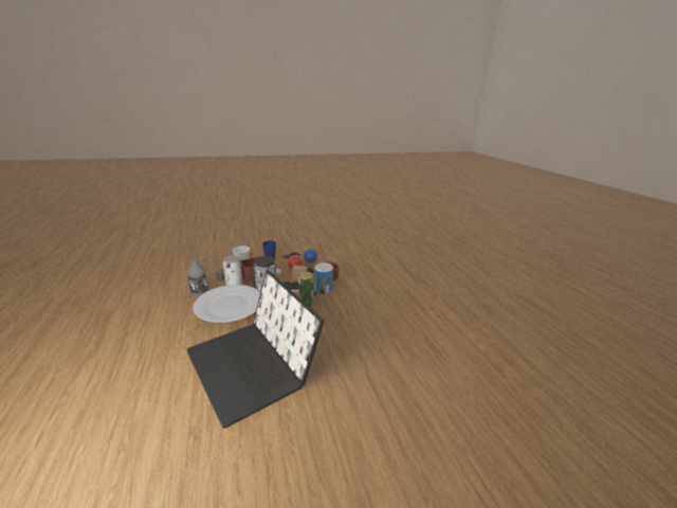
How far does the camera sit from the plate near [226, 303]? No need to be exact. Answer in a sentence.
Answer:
The plate near [226, 303] appears at a camera distance of 1.3 m.
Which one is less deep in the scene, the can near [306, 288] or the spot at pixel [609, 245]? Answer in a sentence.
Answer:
Depth-wise, of the can near [306, 288] and the spot at pixel [609, 245], the nearer is the can near [306, 288].
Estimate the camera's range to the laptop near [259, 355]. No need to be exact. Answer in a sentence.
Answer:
The image puts the laptop near [259, 355] at a depth of 1.0 m.
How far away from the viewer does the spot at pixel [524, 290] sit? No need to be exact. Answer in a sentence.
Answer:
From the viewpoint of this photo, the spot at pixel [524, 290] is 1.4 m away.
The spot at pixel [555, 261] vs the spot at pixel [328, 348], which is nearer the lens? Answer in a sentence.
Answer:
Looking at the spot at pixel [555, 261] and the spot at pixel [328, 348], the camera sits closer to the spot at pixel [328, 348].
